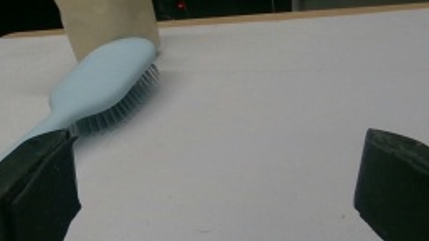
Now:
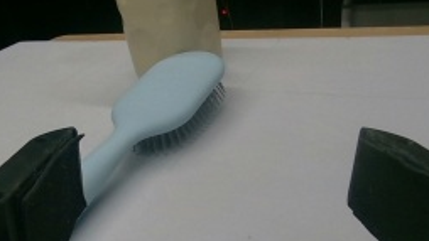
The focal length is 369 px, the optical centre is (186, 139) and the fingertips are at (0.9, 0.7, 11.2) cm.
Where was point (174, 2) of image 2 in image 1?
out of view
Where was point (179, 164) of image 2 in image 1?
[114, 142]
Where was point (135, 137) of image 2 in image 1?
[70, 118]
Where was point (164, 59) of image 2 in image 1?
[100, 46]
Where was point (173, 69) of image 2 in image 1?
[107, 55]
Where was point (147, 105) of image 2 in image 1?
[80, 87]
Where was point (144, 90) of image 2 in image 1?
[79, 75]
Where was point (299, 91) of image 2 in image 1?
[229, 70]
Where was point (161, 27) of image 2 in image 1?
[96, 17]
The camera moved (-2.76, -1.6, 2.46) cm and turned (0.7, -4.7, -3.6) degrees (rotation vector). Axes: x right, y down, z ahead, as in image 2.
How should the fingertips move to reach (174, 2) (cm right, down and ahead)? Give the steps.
Same point in image 1: out of view, so can't triangulate
Estimated depth ≈ 32.8 cm
Right of the camera = (x - centre x) * depth / focal length = (174 - 186) * 32.8 / 369 = -1.1 cm
Down from the camera = (y - centre y) * depth / focal length = (2 - 139) * 32.8 / 369 = -12.2 cm
From the fingertips = (right, down, depth) - fingertips = (-1.1, -12.2, 32.8) - (0.9, 0.7, 11.2) = (-2.0, -12.9, 21.6) cm
Between the fingers? no
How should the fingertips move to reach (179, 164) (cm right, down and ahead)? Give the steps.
Same point in image 1: (114, 142)
Lens distortion: small
Corrected for the turn = (114, 142) rotated by (-0.7, 4.7, 3.6) degrees = (145, 143)
Parallax in x = 145 - 179 = -34 px
Pixels from centre = 145 - 186 = -41 px
Depth = (focal length * move right - pixels from centre * move ahead) / parallax = (369 * (-2.76) - (-41) * 2.46) / (-34) = (-1018.44 - (-100.86)) / (-34) = -917.58 / (-34) = 27.0 cm
Right of the camera = (x - centre x) * depth / focal length = (179 - 186) * 27.0 / 369 = -0.5 cm
Down from the camera = (y - centre y) * depth / focal length = (164 - 139) * 27.0 / 369 = 1.8 cm
From the fingertips = (right, down, depth) - fingertips = (-0.5, 1.8, 27.0) - (0.9, 0.7, 11.2) = (-1.4, 1.1, 15.8) cm
Between the fingers? no
